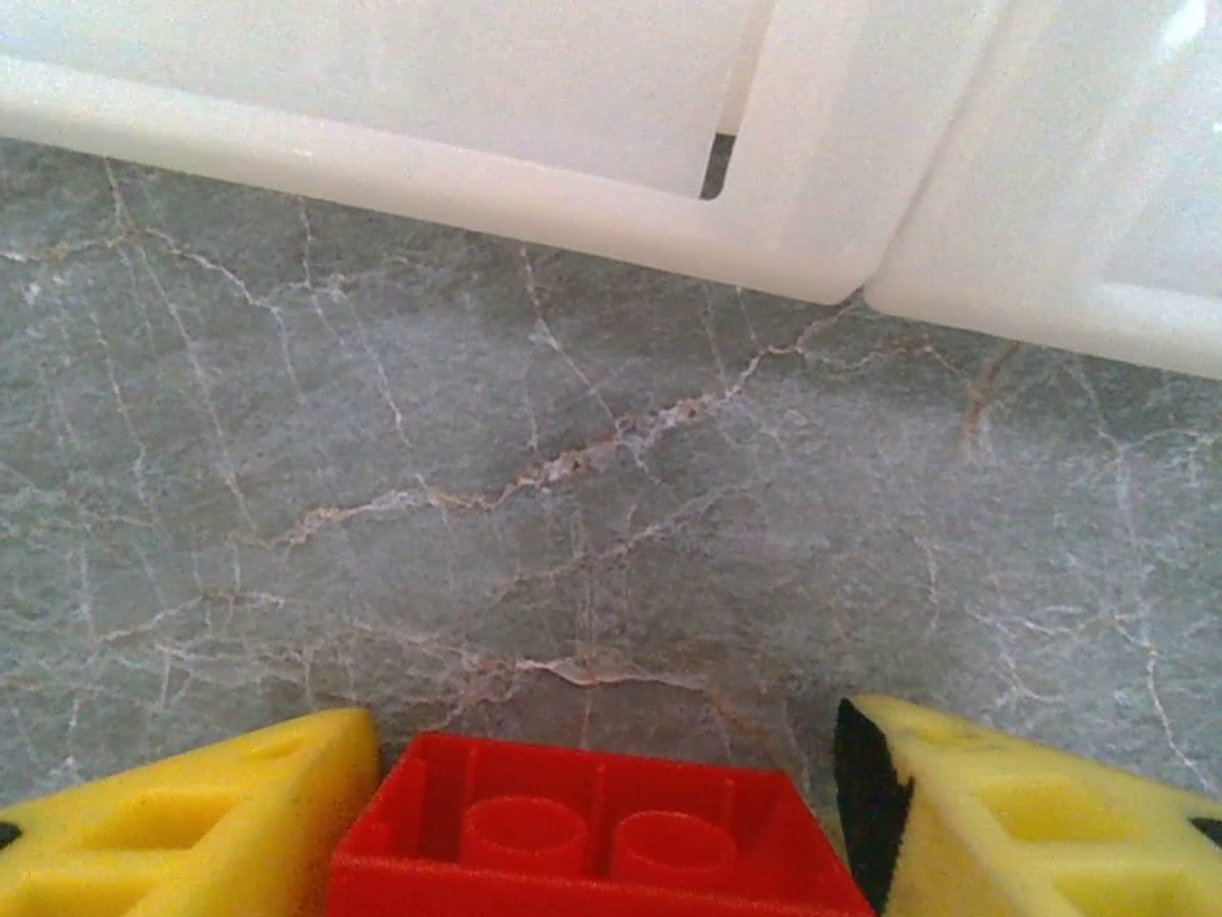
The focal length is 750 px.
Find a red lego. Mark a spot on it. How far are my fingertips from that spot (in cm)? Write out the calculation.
Where the fingertips would meet: pixel (611, 738), depth: about 9.4 cm
Red lego: pixel (478, 830), depth: about 7.1 cm
Forward = object depth - fingertip depth = 7.1 - 9.4 = -2.3 cm
Right of the fingertips: about -1.3 cm
Down from the fingertips: about 0.1 cm
Distance = sqrt(forward^2 + right^2 + down^2) = sqrt((-2.3)^2 + (-1.3)^2 + 0.1^2) = 2.6 cm
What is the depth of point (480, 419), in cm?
9.6
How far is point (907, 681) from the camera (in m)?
0.095
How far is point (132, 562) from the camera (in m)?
0.095
